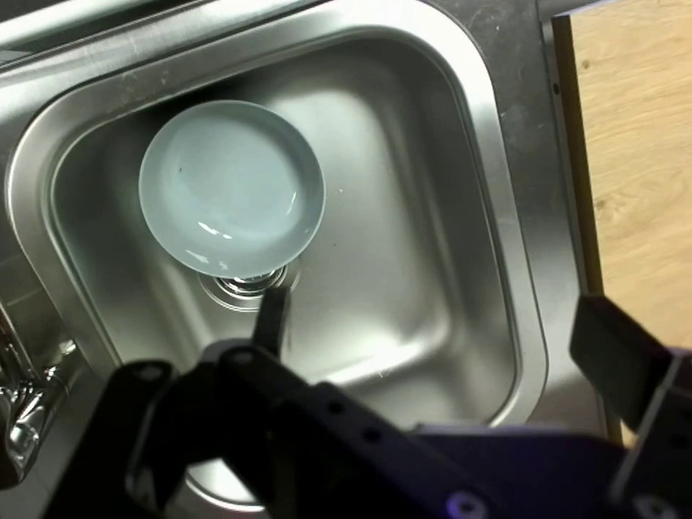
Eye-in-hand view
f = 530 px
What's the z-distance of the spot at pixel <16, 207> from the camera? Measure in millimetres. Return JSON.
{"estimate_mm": 444}
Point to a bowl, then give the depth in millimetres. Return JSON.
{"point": [231, 188], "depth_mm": 554}
